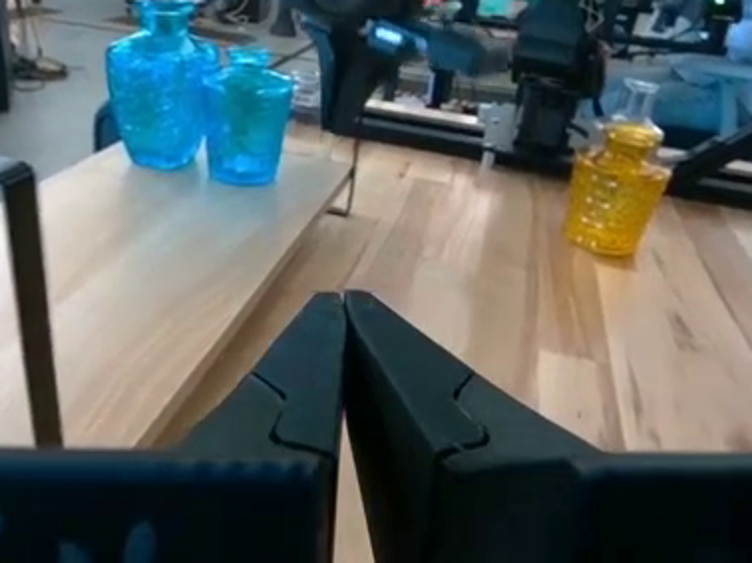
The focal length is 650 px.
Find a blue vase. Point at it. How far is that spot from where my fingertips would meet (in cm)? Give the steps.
Where the fingertips would meet: at (348, 323), depth ≈ 11.0 cm
Blue vase: at (162, 62), depth ≈ 48.5 cm
Ahead = object depth − fingertip depth = 48.5 − 11.0 = 37.5 cm
Right of the fingertips ≈ -10.5 cm
Down from the fingertips ≈ -13.1 cm
Distance = √(ahead² + right² + down²) = √(37.5² + (-10.5)² + (-13.1)²) = 41.1 cm
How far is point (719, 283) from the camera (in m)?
0.51
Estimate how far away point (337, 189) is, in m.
0.51
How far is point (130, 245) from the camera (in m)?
0.40
